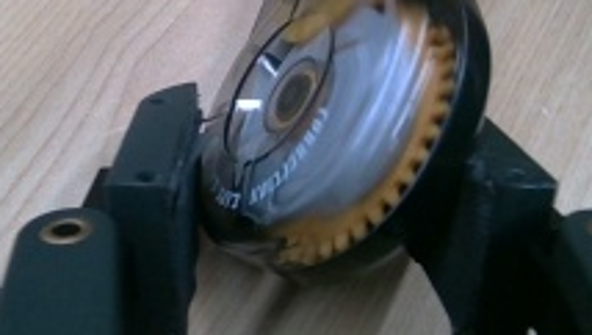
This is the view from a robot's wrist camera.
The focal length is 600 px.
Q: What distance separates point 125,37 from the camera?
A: Maybe 12.4cm.
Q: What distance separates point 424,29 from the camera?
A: Maybe 7.3cm.
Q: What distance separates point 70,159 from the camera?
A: Maybe 11.2cm.
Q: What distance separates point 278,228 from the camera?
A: Maybe 7.8cm.
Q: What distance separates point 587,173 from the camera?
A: Maybe 12.1cm.
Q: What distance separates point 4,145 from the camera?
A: Maybe 11.2cm.
